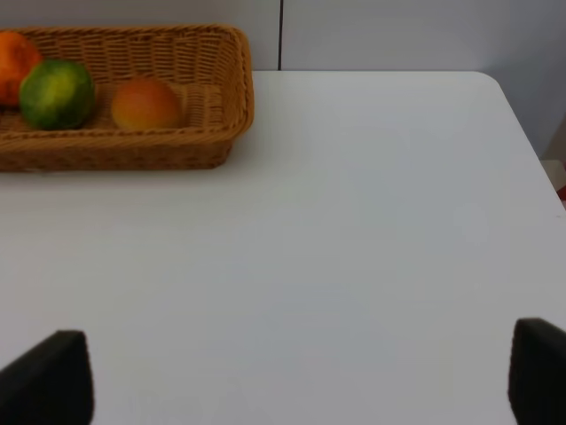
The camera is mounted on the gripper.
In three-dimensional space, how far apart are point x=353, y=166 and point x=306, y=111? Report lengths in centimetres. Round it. 10cm
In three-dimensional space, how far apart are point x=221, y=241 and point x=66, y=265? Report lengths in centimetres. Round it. 13cm
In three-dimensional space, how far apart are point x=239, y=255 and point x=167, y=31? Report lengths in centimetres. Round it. 28cm
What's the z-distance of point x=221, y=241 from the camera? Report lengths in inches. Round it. 19in
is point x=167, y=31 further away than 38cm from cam Yes
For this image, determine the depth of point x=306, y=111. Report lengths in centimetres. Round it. 61cm
